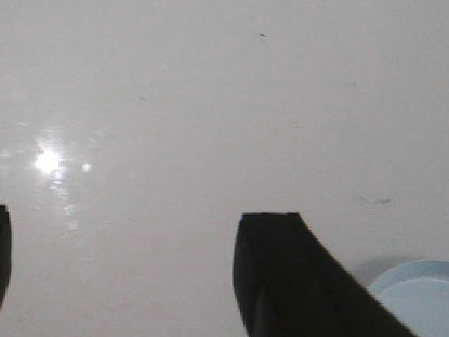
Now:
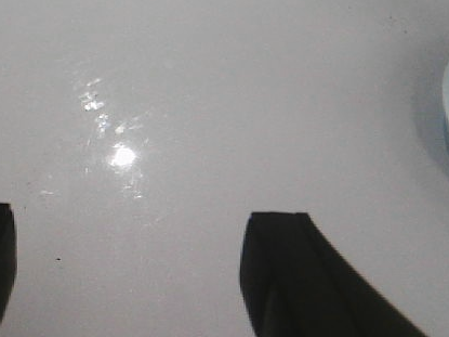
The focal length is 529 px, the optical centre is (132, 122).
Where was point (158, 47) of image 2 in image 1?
[70, 260]
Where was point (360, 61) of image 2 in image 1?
hidden
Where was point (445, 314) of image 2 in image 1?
out of view
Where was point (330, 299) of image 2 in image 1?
on the gripper
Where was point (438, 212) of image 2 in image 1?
out of view
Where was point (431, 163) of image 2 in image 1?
out of view
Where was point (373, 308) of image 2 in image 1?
on the gripper
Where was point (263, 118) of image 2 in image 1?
out of view
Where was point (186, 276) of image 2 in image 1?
out of view
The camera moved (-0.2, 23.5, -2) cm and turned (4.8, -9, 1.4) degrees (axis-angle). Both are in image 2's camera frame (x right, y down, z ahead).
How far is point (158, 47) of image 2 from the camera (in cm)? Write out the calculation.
Match in image 1: (70, 260)
Lens distortion: small
Without the rotation = (70, 260) rotated by (-4.8, 9, -1.4) degrees = (157, 308)
Parallax in y = 308 − 47 = 261 px
Pixels from centre = 308 − 122 = 186 px
Depth = (focal length × move down − pixels from centre × move ahead) / parallax = (529 × 23.5 − 186 × (-2)) / 261 = (12431.5 − (-372)) / 261 = 12803.5 / 261 = 49.1 cm
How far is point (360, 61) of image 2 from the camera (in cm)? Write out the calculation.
Match in image 1: hidden, so can't triangulate
Depth ≈ 45.9 cm
